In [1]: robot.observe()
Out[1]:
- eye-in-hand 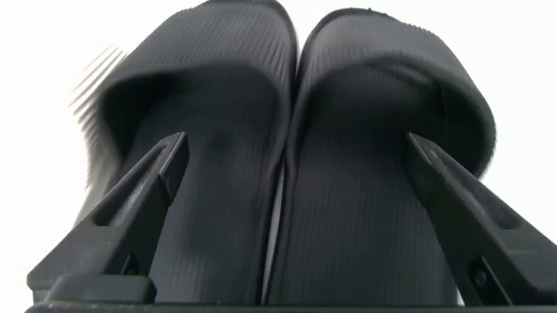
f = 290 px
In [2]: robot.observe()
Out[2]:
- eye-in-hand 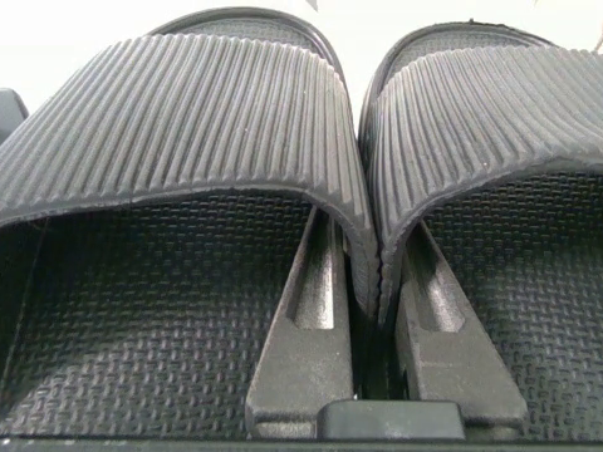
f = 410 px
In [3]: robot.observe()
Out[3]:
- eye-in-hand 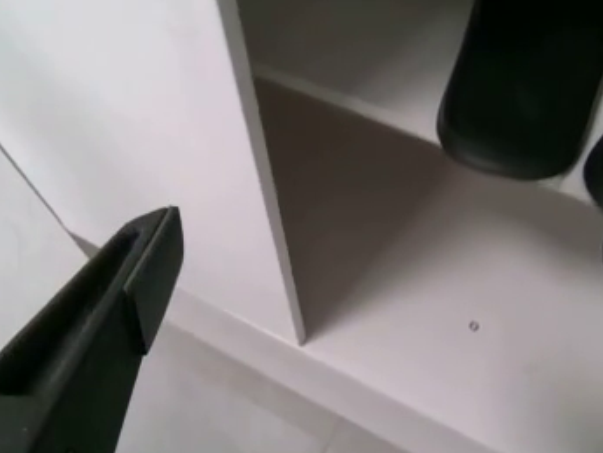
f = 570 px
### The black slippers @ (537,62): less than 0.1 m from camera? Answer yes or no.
No

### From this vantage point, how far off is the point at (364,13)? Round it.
0.37 m

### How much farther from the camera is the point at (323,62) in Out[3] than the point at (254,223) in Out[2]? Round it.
0.24 m

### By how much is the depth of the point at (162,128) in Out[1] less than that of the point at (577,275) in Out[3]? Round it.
0.33 m

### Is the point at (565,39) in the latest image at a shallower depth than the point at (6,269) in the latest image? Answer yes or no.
Yes

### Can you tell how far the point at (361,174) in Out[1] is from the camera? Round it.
0.14 m

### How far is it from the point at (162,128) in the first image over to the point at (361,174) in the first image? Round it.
0.11 m

